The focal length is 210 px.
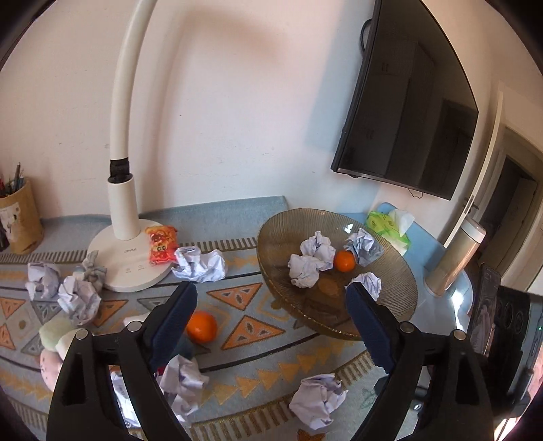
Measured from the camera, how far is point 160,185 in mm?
344

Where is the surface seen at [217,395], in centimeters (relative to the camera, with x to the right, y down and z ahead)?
(-5.4, 17.6, 16.1)

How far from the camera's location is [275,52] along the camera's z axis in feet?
0.90

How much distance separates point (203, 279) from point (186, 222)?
0.15 meters

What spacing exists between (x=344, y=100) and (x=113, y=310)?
0.57 meters

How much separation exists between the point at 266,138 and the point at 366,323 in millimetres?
372

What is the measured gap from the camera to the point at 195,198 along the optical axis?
1.291 feet

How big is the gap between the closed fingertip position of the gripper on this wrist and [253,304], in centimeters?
16.6

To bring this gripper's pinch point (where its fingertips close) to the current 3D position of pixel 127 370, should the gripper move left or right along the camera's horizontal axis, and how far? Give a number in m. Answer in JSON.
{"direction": "left", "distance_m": 0.044}

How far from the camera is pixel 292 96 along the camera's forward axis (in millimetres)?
344

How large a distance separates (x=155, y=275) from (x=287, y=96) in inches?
14.88

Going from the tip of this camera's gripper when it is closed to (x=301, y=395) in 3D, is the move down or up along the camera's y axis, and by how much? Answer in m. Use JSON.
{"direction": "down", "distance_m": 0.137}

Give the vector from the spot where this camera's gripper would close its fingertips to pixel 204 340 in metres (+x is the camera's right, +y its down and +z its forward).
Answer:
(-0.071, 0.090, 0.067)

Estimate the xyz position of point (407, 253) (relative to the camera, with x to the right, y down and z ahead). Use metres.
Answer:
(0.398, 0.078, 0.506)

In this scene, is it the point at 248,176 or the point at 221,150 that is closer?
the point at 221,150

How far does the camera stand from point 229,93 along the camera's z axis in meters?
0.30

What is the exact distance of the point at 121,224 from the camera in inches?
10.53

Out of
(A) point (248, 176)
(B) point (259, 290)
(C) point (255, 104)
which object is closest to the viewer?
(B) point (259, 290)

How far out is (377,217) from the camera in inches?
20.36

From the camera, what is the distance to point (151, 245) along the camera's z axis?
0.881 ft

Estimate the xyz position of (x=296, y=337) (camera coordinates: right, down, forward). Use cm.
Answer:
(3.6, 14.6, 24.6)

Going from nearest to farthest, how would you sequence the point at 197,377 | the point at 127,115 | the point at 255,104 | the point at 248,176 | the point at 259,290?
1. the point at 197,377
2. the point at 127,115
3. the point at 259,290
4. the point at 255,104
5. the point at 248,176

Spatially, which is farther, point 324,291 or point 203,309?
point 324,291

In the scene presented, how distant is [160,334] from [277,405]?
18.8 cm

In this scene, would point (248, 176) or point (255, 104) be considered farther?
point (248, 176)

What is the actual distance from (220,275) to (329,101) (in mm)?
399

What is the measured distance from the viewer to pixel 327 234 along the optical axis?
1.323 ft
